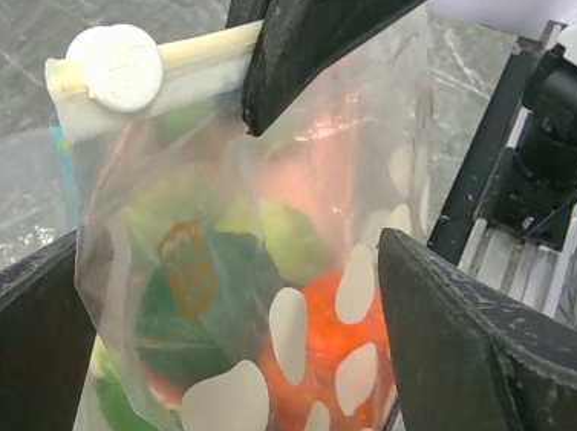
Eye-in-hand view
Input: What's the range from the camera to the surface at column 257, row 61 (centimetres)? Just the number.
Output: 13.7
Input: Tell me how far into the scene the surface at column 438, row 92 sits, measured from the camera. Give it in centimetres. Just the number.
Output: 71.1
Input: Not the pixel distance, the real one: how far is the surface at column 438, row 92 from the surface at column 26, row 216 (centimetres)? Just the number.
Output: 47.7
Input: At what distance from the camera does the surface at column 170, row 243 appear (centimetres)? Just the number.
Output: 13.9
